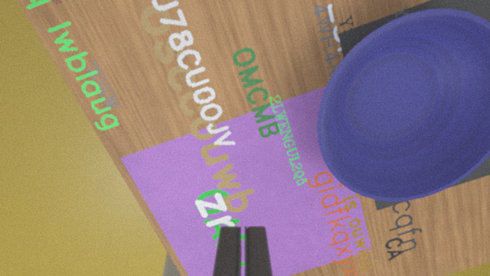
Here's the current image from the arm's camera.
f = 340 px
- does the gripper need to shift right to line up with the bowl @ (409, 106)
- yes
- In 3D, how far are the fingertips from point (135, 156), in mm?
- about 163 mm
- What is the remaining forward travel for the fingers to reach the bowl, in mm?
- about 143 mm
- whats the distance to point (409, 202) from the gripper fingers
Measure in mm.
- about 225 mm
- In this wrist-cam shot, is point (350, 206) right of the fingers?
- yes
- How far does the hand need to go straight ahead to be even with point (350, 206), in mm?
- about 130 mm
